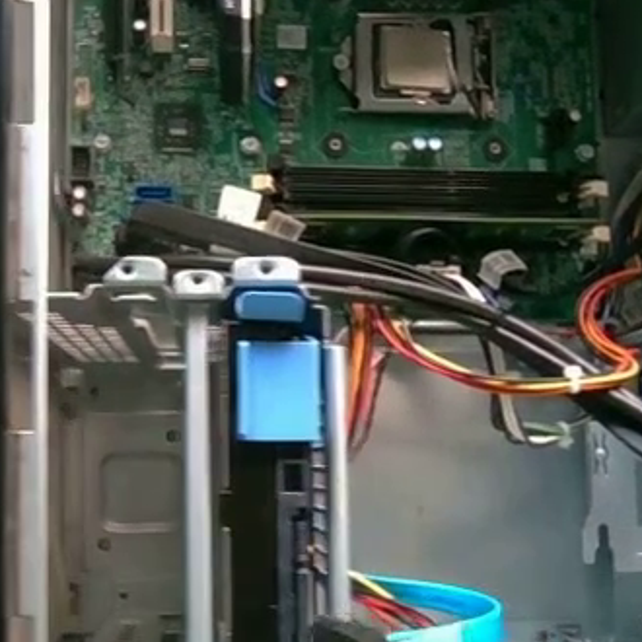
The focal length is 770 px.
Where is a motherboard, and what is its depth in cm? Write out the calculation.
Location: (403, 92)
Edge pixels: (71, 110), (596, 110)
Size in the image = 596 - 71 = 525 px
Physical size ≈ 24.4 cm
Depth = focal length · physical size / size in the image = 770 · 24.4 / 525 = 35.8 cm
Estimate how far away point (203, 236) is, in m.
0.27
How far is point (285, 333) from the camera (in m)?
0.20
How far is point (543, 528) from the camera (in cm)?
36.4
